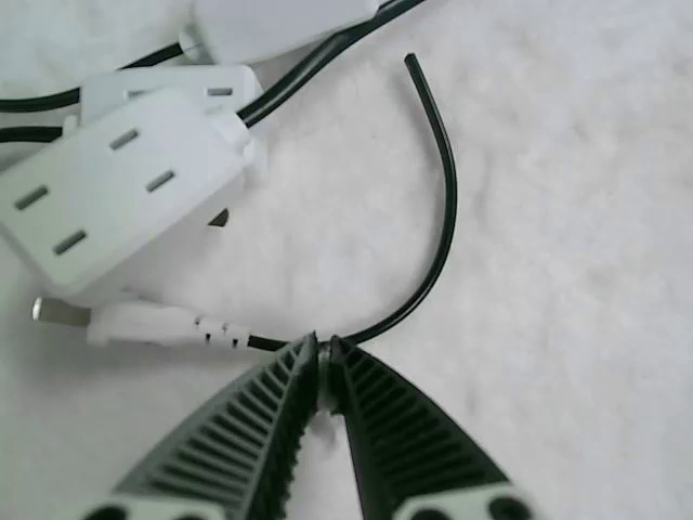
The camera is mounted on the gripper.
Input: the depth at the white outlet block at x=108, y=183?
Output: 4.0 in
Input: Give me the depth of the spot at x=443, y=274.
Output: 5.8 in
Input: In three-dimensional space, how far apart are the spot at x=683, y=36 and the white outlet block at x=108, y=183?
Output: 6.9 in
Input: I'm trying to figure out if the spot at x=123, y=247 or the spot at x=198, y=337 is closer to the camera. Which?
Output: The spot at x=123, y=247
